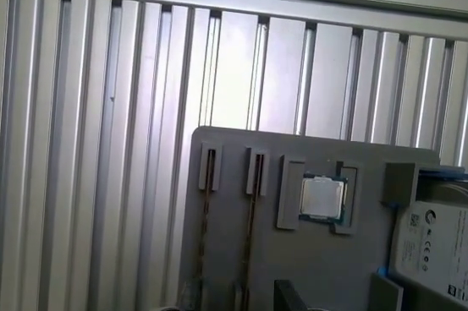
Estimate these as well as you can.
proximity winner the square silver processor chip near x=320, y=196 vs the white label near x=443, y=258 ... The white label.
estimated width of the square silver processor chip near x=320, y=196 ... 3.2 cm.
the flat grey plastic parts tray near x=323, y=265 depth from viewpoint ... 27.4 cm.
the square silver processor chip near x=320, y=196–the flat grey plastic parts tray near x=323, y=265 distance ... 5.9 cm.
